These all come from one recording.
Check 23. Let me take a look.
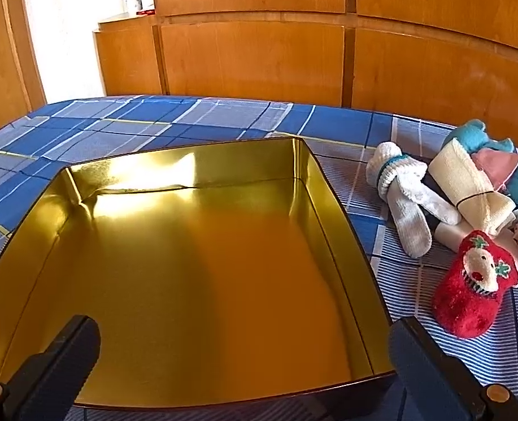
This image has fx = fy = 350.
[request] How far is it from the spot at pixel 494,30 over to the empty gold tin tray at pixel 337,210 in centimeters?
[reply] 43.2 cm
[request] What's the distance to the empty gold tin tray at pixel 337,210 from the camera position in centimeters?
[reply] 25.8 cm
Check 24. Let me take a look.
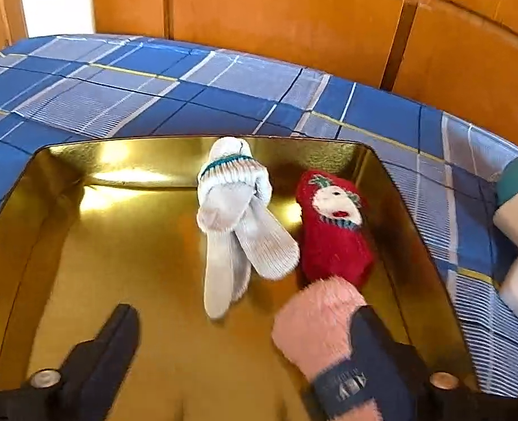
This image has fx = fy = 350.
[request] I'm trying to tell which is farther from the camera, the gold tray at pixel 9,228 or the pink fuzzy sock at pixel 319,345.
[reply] The gold tray
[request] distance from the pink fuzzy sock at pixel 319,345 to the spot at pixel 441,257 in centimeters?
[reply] 14.7 cm
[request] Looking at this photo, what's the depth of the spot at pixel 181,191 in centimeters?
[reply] 27.9 cm
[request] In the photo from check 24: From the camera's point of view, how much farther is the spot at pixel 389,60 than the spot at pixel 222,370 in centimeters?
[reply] 25.8 cm
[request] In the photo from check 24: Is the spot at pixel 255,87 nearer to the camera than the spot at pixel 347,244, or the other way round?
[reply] The spot at pixel 347,244
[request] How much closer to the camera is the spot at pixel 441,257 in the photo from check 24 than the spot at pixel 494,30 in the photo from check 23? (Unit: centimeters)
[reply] 13.7 cm
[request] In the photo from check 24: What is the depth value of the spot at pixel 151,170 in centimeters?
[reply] 27.1 cm
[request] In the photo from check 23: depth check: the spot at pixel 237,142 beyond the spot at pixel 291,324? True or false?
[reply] True
